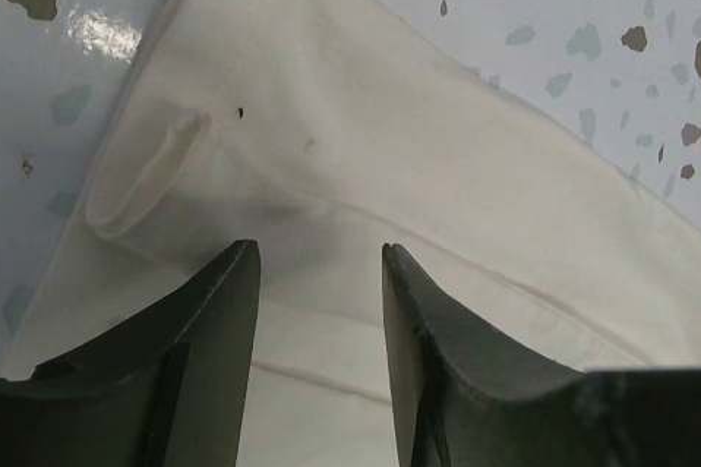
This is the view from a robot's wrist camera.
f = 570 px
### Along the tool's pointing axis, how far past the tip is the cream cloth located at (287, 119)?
Close to 0.038 m.

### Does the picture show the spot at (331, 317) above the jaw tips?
No.

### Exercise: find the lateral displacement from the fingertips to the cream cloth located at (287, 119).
That's 0.010 m left.

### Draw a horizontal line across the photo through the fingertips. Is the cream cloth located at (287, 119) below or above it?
In the photo, the cream cloth located at (287, 119) is above the fingertips.

